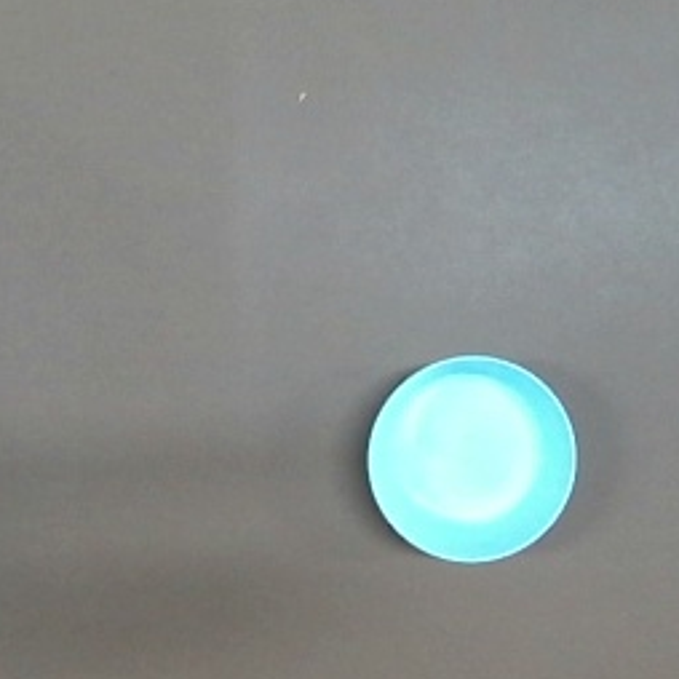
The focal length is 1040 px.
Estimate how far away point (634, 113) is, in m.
0.62
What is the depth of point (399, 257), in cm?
62.8
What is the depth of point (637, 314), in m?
0.63
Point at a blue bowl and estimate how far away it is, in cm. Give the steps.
Pixel: (471, 458)
Endpoints: (367, 459), (578, 459)
Size in the image = 578 - 367 = 211 px
Real size ≈ 12.5 cm
Depth = focal length * real size / size in the image = 1040 * 12.5 / 211 = 61.6 cm
